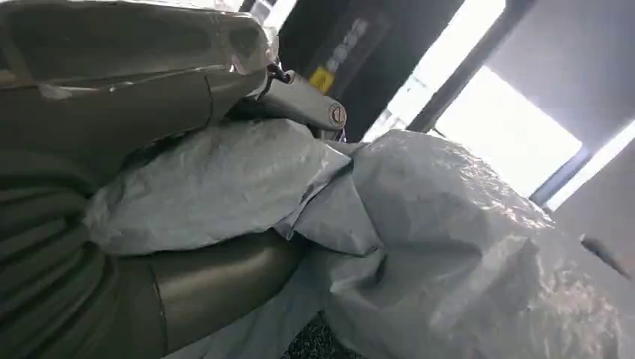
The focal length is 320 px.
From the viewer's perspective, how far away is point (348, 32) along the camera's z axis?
14.91 inches

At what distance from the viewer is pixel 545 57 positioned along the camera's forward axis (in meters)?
2.016

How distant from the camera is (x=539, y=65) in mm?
2046

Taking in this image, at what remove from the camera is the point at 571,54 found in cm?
197.5

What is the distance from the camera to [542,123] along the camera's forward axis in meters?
2.330

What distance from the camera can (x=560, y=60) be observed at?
2.004m

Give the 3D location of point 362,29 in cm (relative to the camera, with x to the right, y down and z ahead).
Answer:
(4.7, -17.9, 37.6)

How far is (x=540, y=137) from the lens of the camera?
2354 millimetres

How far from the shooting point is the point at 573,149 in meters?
2.349

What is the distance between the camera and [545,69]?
2043mm
